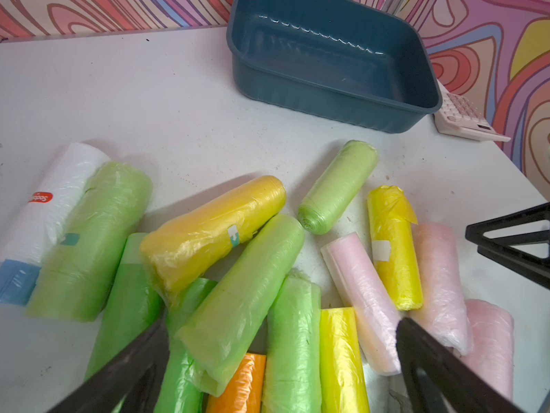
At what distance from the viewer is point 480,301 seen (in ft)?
0.913

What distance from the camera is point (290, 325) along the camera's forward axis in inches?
8.29

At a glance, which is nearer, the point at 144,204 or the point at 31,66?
the point at 144,204

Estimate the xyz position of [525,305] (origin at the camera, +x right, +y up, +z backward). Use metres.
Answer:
(0.364, -0.135, -0.329)

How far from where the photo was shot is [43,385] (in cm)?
19.6

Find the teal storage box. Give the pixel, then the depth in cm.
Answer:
(334, 93), 33.5 cm

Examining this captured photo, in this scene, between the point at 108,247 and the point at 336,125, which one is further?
the point at 336,125

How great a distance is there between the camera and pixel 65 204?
21.9 cm

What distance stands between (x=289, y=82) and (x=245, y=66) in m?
0.064

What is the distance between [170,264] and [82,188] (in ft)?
0.420

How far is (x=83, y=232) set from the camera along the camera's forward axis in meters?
0.203

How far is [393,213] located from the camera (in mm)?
295

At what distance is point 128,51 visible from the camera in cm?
35.9

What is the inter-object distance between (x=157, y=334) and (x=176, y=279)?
10.8cm

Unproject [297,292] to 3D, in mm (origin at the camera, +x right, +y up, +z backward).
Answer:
(22, -76, -220)

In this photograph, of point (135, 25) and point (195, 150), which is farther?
point (135, 25)

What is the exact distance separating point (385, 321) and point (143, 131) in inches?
14.17

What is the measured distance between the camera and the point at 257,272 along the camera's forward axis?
21.5 centimetres
